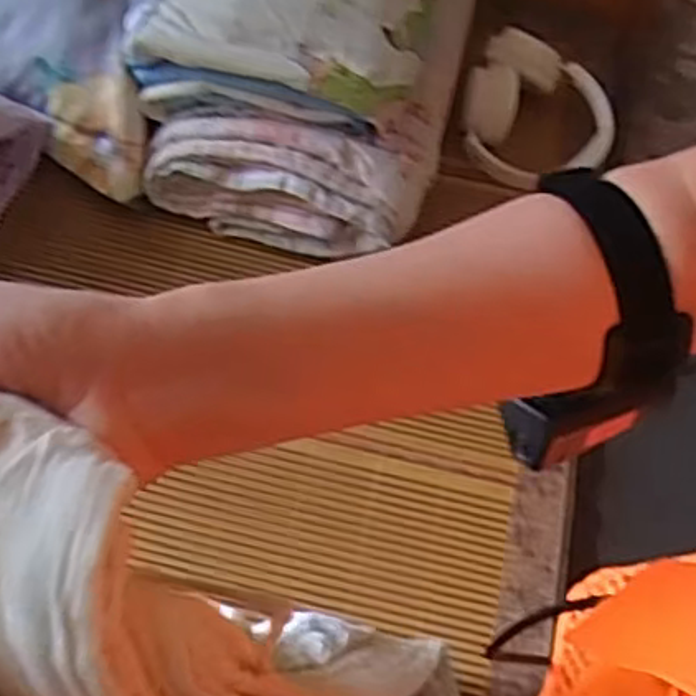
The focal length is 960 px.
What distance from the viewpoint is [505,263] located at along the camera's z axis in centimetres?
32.6

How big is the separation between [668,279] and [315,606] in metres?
0.50

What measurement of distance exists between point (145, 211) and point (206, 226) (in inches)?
2.42

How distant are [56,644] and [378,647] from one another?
42.5 centimetres

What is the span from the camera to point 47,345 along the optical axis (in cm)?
28.1

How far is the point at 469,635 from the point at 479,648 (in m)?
0.01

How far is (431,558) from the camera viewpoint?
2.573 feet

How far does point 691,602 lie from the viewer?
1.068ft

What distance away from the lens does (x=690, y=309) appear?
33.6 cm

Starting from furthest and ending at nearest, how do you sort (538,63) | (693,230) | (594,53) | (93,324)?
(594,53) → (538,63) → (693,230) → (93,324)

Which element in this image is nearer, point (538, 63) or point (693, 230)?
point (693, 230)

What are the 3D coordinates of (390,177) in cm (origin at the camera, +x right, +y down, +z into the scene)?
(4.0, -16.2, 89.4)

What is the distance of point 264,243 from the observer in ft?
3.07

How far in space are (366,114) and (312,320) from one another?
614 millimetres

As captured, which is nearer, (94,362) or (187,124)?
(94,362)

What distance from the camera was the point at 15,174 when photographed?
93.8cm

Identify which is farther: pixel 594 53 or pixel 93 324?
pixel 594 53

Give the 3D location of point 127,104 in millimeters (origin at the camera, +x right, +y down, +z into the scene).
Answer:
(-213, -236, 911)

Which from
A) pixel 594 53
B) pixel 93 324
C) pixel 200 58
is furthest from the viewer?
pixel 594 53

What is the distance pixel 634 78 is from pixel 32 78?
736 millimetres

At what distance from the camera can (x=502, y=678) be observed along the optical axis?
0.75 metres

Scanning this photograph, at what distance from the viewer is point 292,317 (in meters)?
0.30

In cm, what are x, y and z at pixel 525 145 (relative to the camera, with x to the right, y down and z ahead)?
(19.8, -22.7, 105.7)
